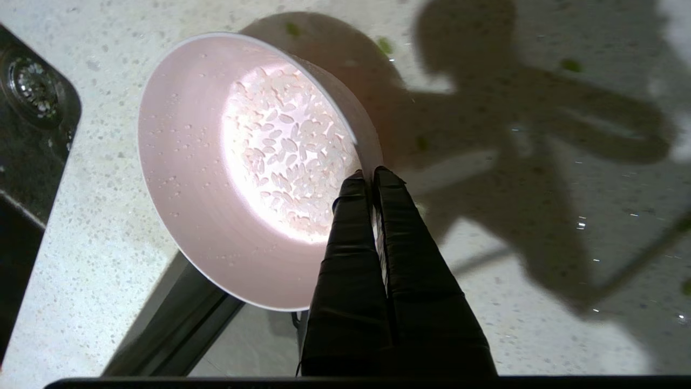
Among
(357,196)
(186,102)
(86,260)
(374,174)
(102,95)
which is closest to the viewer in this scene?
(357,196)

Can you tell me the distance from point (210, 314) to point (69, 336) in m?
0.647

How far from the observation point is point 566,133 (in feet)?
0.502

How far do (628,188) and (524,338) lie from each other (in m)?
0.098

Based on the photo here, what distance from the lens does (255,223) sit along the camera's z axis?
0.683 feet

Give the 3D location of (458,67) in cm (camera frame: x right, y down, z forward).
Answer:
(5.0, -5.9, 15.5)

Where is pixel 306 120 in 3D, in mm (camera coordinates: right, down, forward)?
(-21, -41, 179)

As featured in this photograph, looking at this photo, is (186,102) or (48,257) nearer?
(186,102)

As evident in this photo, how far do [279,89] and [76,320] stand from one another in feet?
1.018

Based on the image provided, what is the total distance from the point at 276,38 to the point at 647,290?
22.0cm

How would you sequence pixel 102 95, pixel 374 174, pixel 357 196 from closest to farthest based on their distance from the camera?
1. pixel 357 196
2. pixel 374 174
3. pixel 102 95

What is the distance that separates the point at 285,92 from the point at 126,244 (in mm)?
185

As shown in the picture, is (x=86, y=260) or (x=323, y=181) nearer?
(x=323, y=181)

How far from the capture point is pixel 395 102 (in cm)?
17.0

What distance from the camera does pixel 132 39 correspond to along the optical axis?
0.196 metres

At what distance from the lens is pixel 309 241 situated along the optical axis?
20.4 cm

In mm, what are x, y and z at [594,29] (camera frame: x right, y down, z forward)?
(98, -67, 137)

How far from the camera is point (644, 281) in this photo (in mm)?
166

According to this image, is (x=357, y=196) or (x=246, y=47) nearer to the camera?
(x=357, y=196)

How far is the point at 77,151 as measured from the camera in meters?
0.242

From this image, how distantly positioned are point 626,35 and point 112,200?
309 mm

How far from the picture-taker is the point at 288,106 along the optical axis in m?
0.179

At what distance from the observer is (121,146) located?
0.751 ft
